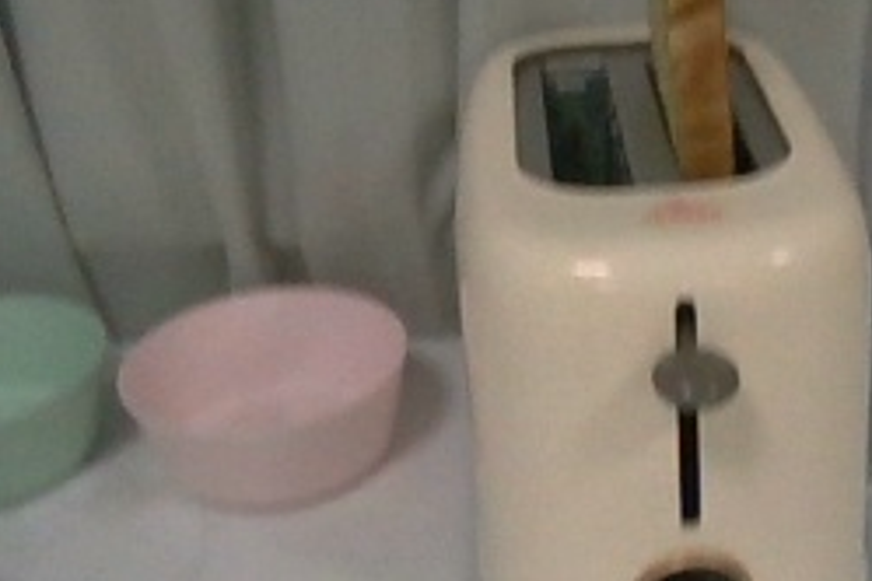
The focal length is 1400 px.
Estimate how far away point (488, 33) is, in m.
0.57
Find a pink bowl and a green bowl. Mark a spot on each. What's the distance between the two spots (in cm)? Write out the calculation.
Pink bowl: at (267, 393), depth ≈ 62.4 cm
Green bowl: at (26, 362), depth ≈ 62.6 cm
Difference across the image ≈ 11.1 cm
Depth difference = 62.6 - 62.4 = 0.2 cm
Total distance = √(difference across the image² + depth difference²) = √(11.1² + 0.2²) = 11.1 cm
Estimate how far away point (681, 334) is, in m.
0.40
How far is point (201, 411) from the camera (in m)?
0.61
